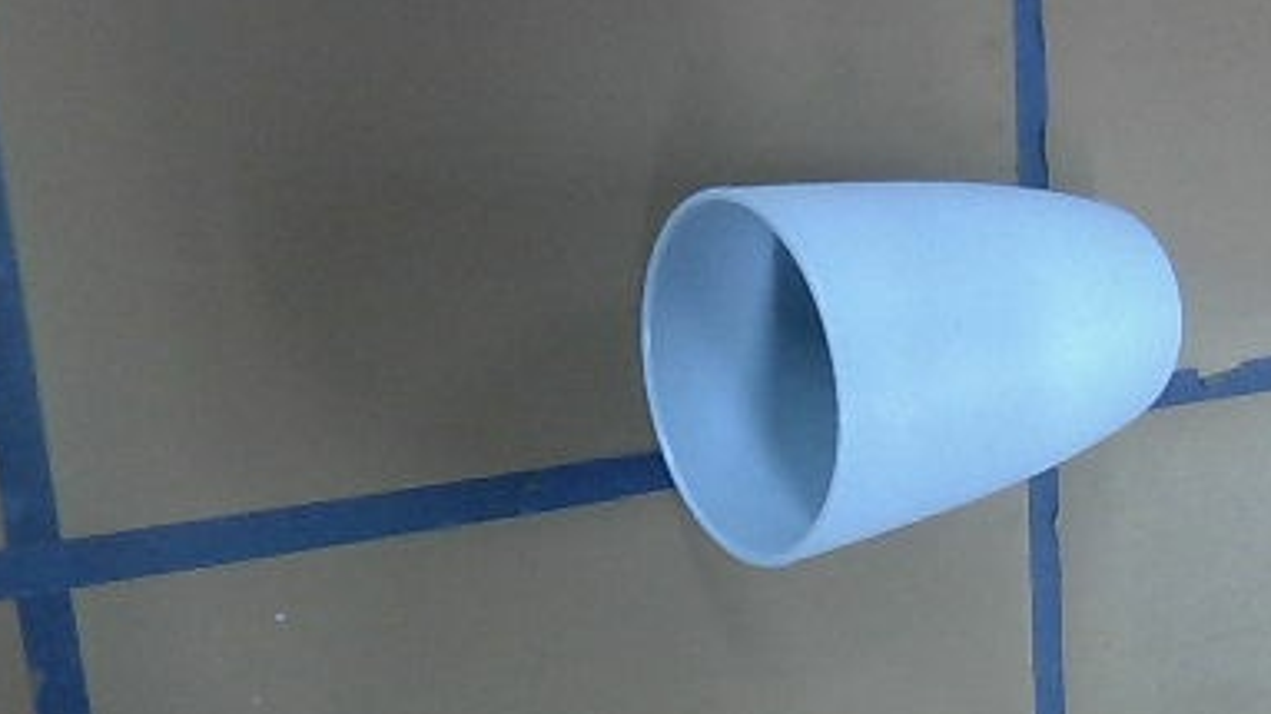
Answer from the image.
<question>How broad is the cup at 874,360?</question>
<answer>about 2.8 inches</answer>
